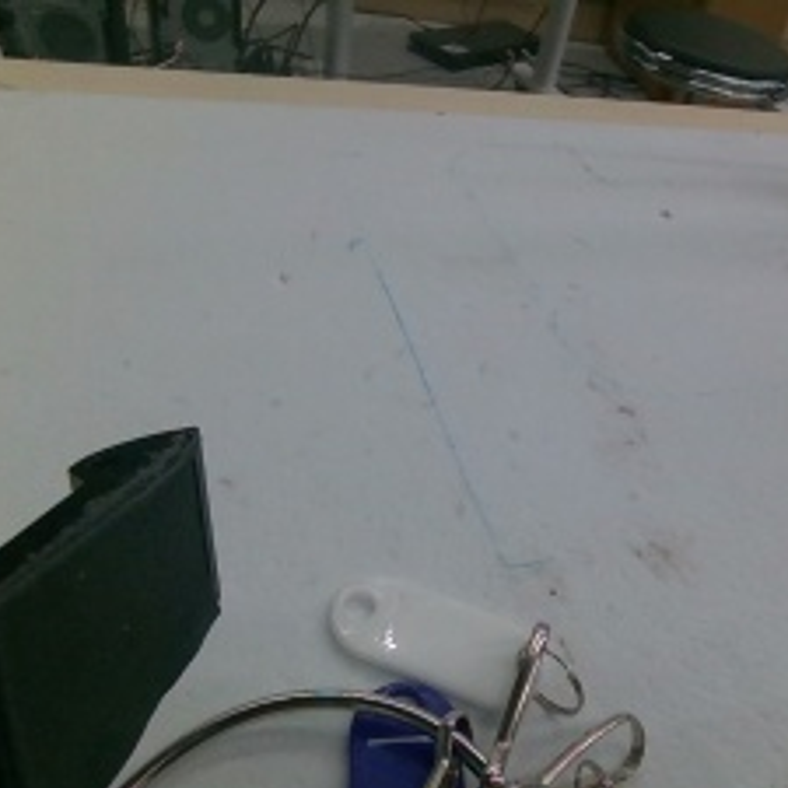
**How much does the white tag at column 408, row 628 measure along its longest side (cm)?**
4.4 centimeters.

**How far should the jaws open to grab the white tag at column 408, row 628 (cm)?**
I'd put it at 2.0 centimeters.

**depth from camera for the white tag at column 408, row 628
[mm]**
Close to 173 millimeters.

